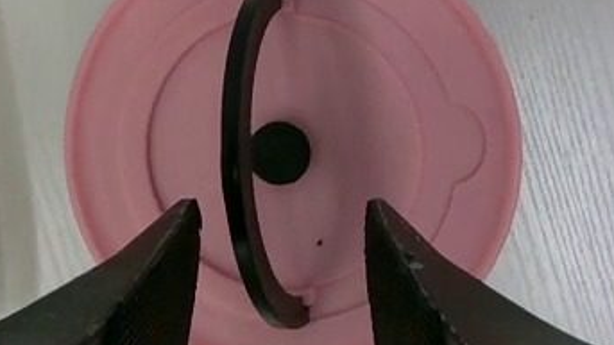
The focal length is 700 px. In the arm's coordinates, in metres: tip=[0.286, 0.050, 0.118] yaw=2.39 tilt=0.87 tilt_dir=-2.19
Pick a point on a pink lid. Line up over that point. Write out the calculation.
Pink lid: pixel (380, 61)
Going straight down, the gripper lands at: (305, 185)
Gap right in the image ≈ 0.021 m
Gap up in the image ≈ 0.033 m
Image right, in the arm's axes = (cos(yaw), sin(yaw)) = (cos(2.39), sin(2.39)) = (-0.731, 0.683)
Image up, in the arm's axes = (-sin(yaw), cos(yaw)) = (-0.683, -0.731)
Move = gap right · image right + gap up · image up = 0.021 · (-0.731, 0.683) + 0.033 · (-0.683, -0.731) = (-0.038, -0.010) m
Goal = tip + move = (0.286, 0.050) + (-0.038, -0.010) = (0.248, 0.040) m
Distance to move = √((-0.038)² + (-0.010)²) = 0.039 m
Lined up before moving (within 0.02 m)? 0.039 ≥ 0.02, so no
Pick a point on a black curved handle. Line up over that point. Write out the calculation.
Black curved handle: pixel (278, 304)
Going straight down, the gripper lands at: (305, 185)
Gap right in the image ≈ -0.002 m
Gap up in the image ≈ -0.025 m
Image right, in the arm's axes = (cos(yaw), sin(yaw)) = (cos(2.39), sin(2.39)) = (-0.731, 0.683)
Image up, in the arm's axes = (-sin(yaw), cos(yaw)) = (-0.683, -0.731)
Move = gap right · image right + gap up · image up = -0.002 · (-0.731, 0.683) + (-0.025) · (-0.683, -0.731) = (0.019, 0.017) m
Goal = tip + move = (0.286, 0.050) + (0.019, 0.017) = (0.305, 0.067) m
Distance to move = √(0.019² + 0.017²) = 0.025 m
Lined up before moving (within 0.02 m)? 0.025 ≥ 0.02, so no
